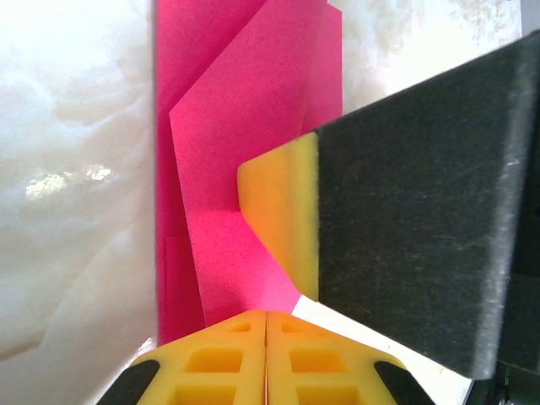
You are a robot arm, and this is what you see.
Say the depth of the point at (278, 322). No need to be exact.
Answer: 8 cm
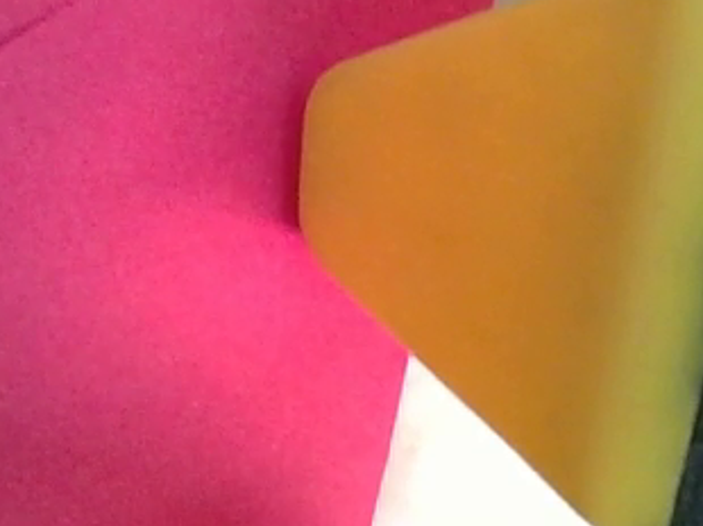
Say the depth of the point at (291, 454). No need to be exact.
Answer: 8 cm
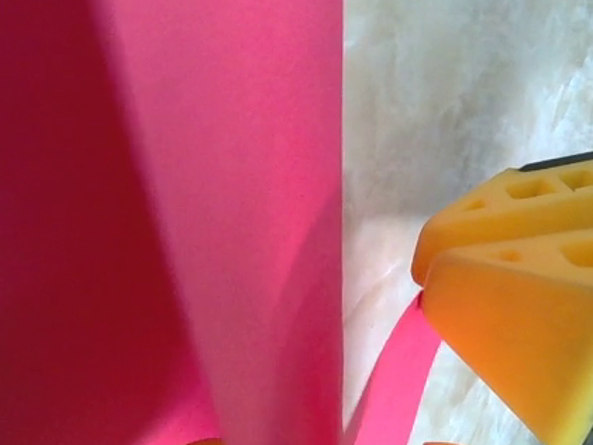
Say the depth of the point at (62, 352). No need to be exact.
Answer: 8 cm
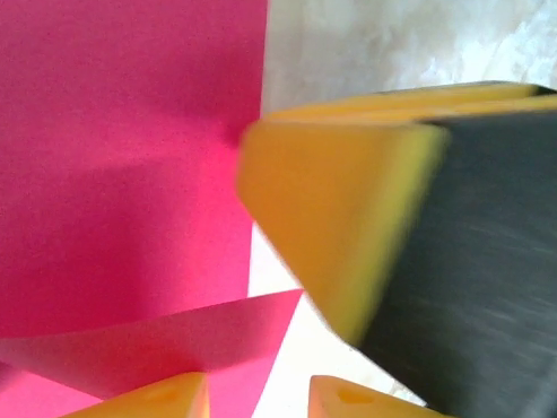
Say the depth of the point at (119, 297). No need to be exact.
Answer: 10 cm
